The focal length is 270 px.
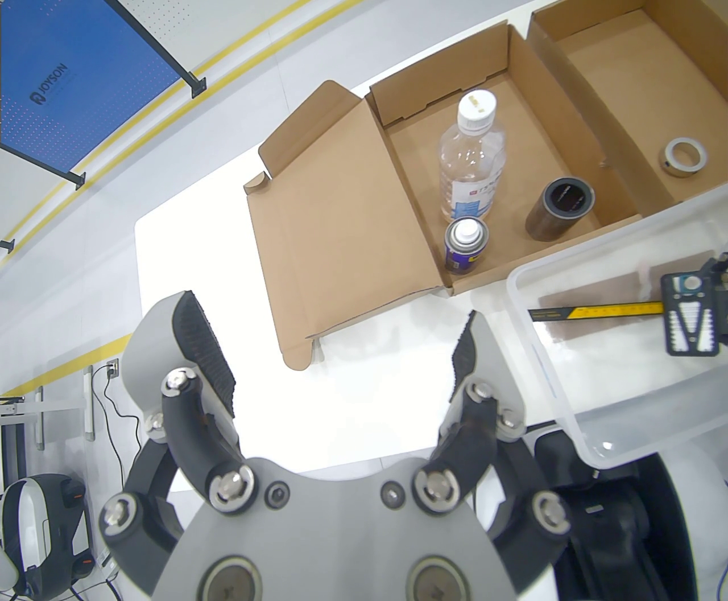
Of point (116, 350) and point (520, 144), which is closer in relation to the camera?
point (520, 144)

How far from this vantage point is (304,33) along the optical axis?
5.463 feet

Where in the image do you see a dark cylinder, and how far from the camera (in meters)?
(560, 207), 0.305 meters

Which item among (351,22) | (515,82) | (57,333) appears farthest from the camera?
(57,333)

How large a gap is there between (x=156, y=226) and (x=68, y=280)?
7.589ft

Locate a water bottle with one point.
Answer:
(472,165)

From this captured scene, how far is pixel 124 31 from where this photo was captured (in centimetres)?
147.7

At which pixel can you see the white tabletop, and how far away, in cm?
[187,245], 55.7 cm

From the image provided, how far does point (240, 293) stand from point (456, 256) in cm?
37.0

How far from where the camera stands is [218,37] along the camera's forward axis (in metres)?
1.69

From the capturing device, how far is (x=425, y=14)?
139.9 cm

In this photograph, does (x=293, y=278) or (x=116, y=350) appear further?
(x=116, y=350)

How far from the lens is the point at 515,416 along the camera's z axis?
90 millimetres

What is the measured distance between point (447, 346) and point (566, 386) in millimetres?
146

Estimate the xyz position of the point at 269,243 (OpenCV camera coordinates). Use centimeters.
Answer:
(-13.3, -10.7, 48.1)

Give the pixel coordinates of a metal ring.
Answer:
(686,156)

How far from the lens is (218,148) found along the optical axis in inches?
67.70

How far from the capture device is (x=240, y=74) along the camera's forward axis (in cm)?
179.2

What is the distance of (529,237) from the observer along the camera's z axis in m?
0.35

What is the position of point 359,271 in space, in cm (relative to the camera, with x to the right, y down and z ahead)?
(2.1, -4.5, 38.1)

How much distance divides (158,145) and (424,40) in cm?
191.9

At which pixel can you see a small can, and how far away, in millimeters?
(466, 245), 284 millimeters
